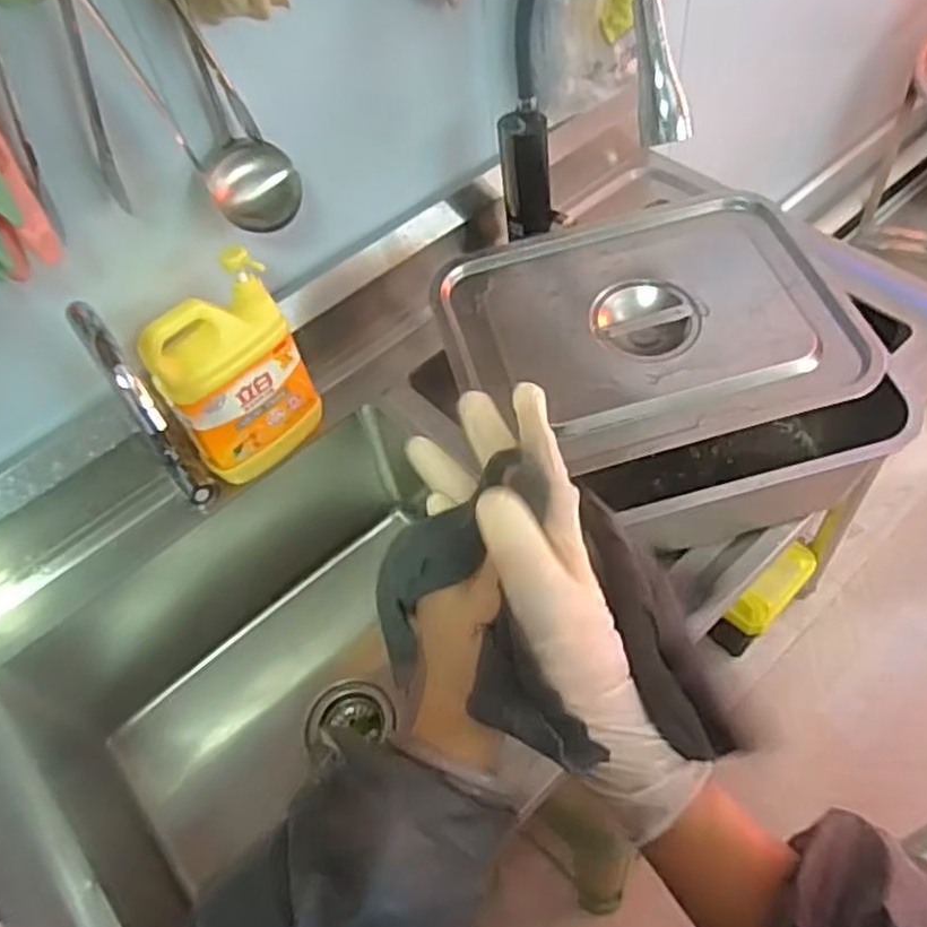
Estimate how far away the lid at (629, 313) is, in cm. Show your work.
Endpoints: (457, 387), (829, 284)
Physical size ≈ 37.5 cm
Size in the image = √((829 − 457)² + (387 − 284)²) = 386 px
Focal length ≈ 800 px
Depth = focal length × physical size ÷ size in the image = 800 × 37.5 ÷ 386 = 77.7 cm
